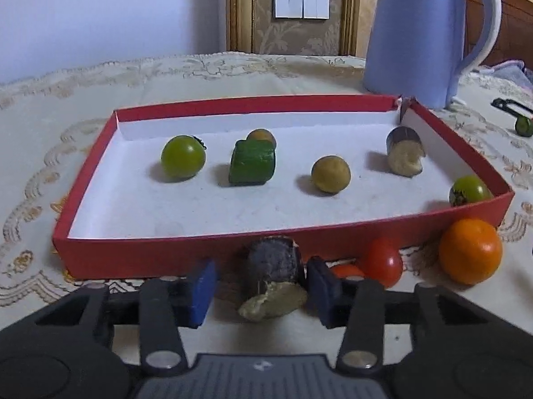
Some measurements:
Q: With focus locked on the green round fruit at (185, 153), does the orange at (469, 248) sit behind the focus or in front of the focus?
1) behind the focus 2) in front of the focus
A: 2
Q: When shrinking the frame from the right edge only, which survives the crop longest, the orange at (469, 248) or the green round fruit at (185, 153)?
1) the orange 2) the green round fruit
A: 2
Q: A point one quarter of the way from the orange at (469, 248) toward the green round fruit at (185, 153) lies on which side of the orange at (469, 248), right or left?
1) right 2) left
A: 2
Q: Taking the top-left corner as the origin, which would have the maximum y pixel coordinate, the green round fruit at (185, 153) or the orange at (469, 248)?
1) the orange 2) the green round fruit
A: 1
